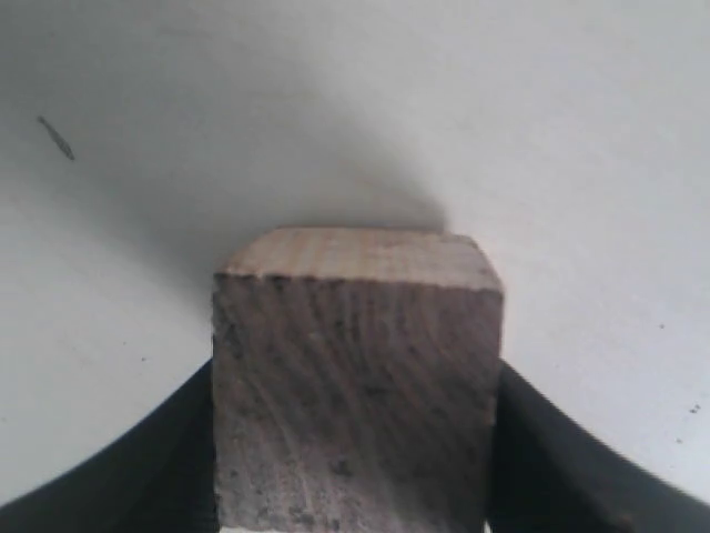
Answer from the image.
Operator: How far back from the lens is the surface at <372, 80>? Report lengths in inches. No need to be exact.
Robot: 5
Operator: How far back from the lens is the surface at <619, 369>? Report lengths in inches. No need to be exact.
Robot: 6
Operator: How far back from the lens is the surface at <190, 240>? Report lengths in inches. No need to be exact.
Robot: 6
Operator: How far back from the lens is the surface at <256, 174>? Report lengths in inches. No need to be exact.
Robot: 6
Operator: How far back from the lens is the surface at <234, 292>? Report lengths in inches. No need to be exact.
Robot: 4
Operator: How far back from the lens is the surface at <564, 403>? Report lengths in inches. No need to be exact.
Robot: 6
